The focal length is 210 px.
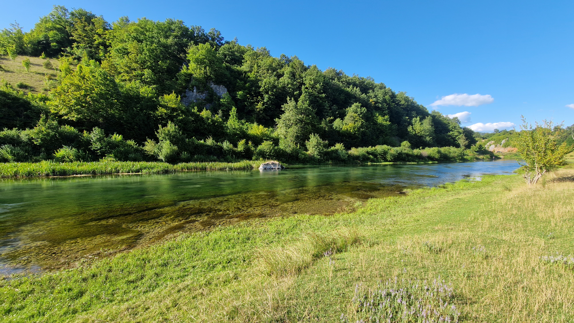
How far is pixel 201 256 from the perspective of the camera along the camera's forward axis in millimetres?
6289

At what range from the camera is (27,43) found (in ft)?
238

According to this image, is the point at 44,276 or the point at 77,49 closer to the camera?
the point at 44,276

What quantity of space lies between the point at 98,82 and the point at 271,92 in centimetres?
4817

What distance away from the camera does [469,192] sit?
16.0m

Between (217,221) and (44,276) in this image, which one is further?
(217,221)

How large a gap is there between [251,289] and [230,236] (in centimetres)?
413

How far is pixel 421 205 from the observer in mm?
12070

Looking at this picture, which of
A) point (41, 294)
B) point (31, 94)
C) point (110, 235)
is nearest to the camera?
point (41, 294)

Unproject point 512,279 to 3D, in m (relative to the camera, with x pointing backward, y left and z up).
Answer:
(-3.54, -3.88, -2.04)

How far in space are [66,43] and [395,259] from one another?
406ft

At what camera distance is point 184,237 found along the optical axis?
781 cm

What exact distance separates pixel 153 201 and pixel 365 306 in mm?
14584

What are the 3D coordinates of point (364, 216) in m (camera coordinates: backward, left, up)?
(-10.21, -3.88, -2.75)

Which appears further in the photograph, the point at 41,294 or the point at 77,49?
the point at 77,49

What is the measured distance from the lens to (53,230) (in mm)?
8430

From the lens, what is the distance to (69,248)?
6.92 metres

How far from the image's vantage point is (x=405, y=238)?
20.9ft

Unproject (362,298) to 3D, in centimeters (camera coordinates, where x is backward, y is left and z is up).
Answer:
(-305, -112, -204)

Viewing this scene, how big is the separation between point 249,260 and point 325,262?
2.32 m

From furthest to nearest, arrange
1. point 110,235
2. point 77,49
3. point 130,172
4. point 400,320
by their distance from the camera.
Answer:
point 77,49, point 130,172, point 110,235, point 400,320

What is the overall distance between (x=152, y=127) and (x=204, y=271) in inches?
2029

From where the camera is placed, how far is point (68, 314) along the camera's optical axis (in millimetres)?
3939
